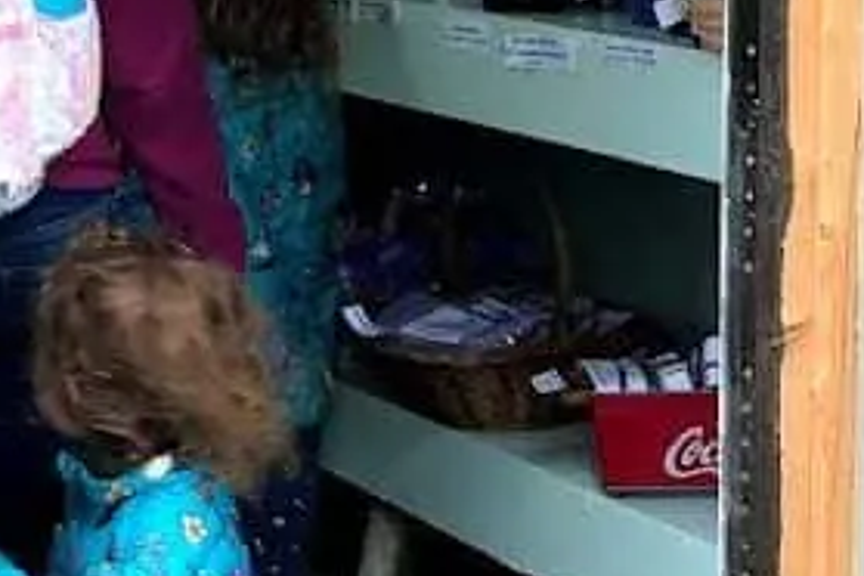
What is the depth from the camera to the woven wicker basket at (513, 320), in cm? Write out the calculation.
Edge pixels: (343, 334), (647, 334)
Physical size across the view ≈ 38.7 cm
Size in pixels = 647 - 343 = 304 px
Focal length ≈ 2680 px
Distance from the camera = focal length × physical size / size in pixels = 2680 × 38.7 / 304 = 341.2 cm
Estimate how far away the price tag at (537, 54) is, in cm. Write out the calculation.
Edge pixels: (499, 52), (575, 52)
Physical size across the view ≈ 8.9 cm
Size in pixels = 575 - 499 = 76 px
Distance from the camera = focal length × physical size / size in pixels = 2680 × 8.9 / 76 = 313.8 cm
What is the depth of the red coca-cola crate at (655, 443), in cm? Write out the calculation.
Edge pixels: (591, 446), (720, 446)
Physical size across the view ≈ 15.1 cm
Size in pixels = 720 - 591 = 129 px
Distance from the camera = focal length × physical size / size in pixels = 2680 × 15.1 / 129 = 313.7 cm
